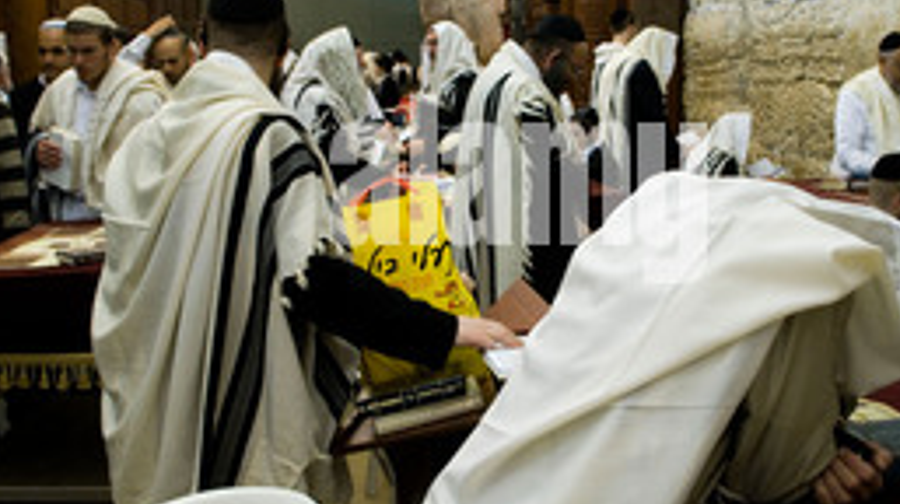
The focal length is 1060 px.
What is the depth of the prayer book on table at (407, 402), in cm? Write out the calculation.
Edge pixels: (347, 426), (482, 388)
Real span ≈ 30.3 cm
Apparent span = √((482 − 347)² + (426 − 388)²) = 140 px
Distance = focal length × real span / apparent span = 1060 × 30.3 / 140 = 229.4 cm
